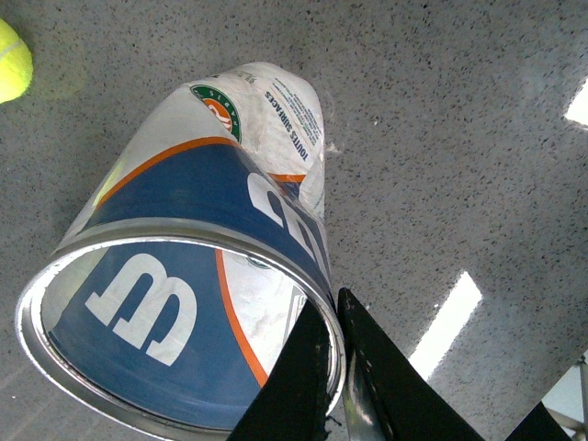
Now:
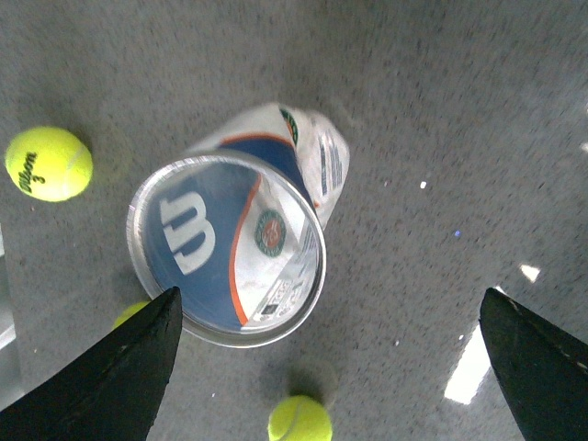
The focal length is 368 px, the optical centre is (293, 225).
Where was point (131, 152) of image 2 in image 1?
[83, 59]
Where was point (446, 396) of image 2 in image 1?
hidden
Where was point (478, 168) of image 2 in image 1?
[480, 114]
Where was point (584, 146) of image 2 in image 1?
out of view
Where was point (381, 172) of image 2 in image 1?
[372, 108]
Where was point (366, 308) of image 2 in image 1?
[337, 266]
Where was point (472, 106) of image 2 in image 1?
[484, 38]
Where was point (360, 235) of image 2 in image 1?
[340, 182]
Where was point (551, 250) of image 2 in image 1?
[545, 216]
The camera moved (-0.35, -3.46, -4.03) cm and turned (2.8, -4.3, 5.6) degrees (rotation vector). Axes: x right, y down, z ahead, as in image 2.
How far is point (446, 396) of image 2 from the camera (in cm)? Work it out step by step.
Match in image 1: hidden, so can't triangulate
Depth by eye ≈ 37.2 cm
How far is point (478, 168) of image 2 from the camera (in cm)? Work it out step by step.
Match in image 1: (480, 114)
Lens distortion: small
Without the rotation = (480, 114) rotated by (-2.8, 4.3, -5.6) degrees = (502, 110)
Disparity in y = 110 − 168 = -58 px
Pixels from centre = 110 − 225 = -115 px
Depth = (focal length × move down − pixels from centre × move ahead) ÷ disparity = (368 × (-3.46) − (-115) × (-4.03)) ÷ (-58) = (-1273.28 − 463.45) ÷ (-58) = -1736.73 ÷ (-58) = 29.9 cm
